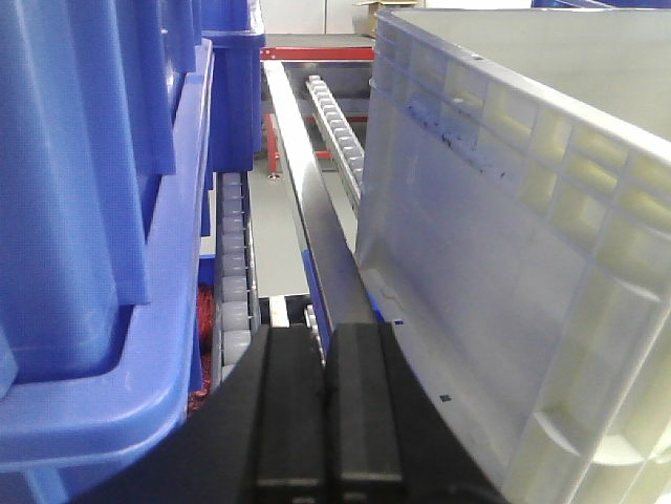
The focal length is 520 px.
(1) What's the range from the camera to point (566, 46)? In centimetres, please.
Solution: about 41.6 centimetres
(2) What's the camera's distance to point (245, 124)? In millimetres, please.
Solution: about 629 millimetres
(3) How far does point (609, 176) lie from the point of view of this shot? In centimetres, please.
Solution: about 20.5 centimetres
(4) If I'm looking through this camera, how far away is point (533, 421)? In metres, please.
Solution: about 0.244 metres
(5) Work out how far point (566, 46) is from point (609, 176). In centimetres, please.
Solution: about 25.8 centimetres
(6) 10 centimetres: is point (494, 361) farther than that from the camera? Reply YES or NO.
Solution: YES
